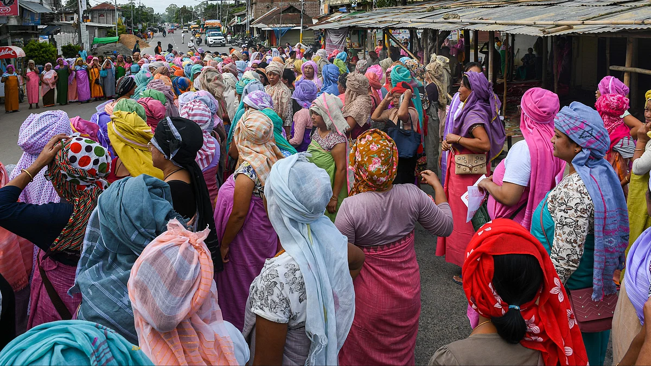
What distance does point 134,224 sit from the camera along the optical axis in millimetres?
2330

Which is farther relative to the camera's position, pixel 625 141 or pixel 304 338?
pixel 625 141

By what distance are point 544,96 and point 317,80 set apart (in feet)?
21.9

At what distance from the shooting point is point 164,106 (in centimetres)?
534

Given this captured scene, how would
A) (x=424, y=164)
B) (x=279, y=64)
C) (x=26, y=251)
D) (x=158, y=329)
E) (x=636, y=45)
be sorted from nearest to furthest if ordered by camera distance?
(x=158, y=329), (x=26, y=251), (x=424, y=164), (x=279, y=64), (x=636, y=45)

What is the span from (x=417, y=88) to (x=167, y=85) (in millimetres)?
3579

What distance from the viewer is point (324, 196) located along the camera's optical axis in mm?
2314

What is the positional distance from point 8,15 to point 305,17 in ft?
102

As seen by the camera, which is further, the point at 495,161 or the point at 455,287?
the point at 495,161

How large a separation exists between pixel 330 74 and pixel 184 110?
402 centimetres

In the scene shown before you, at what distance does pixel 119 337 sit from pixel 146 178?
114cm

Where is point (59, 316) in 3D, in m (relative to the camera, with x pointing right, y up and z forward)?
(-1.40, -0.70, 2.88)

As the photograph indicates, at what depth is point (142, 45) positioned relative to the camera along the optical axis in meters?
57.0

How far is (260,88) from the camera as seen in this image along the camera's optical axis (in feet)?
21.5

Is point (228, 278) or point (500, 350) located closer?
point (500, 350)

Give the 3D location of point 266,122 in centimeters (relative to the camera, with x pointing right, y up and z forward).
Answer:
(-41, 42, 382)

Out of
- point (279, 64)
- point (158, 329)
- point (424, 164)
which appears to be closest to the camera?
point (158, 329)

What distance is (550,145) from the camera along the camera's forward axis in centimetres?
373

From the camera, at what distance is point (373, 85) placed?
7902 mm

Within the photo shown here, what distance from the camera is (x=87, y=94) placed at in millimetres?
20344

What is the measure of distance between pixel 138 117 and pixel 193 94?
236 cm

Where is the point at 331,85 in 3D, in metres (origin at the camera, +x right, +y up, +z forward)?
(0.09, 1.54, 8.66)

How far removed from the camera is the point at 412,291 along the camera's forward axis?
3.03 metres
